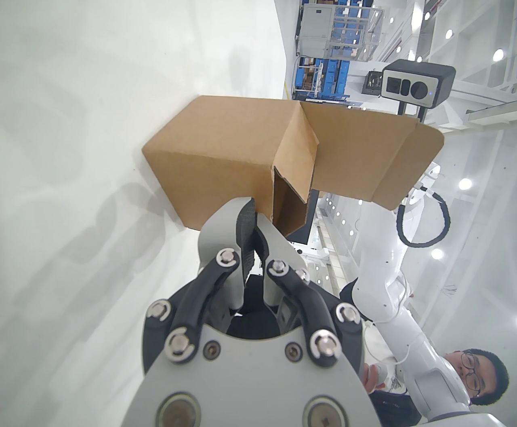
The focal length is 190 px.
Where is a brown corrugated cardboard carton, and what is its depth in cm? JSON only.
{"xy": [223, 149], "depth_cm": 11.1}
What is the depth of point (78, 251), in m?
0.085
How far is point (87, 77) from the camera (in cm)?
7.5
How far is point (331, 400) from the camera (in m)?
0.047
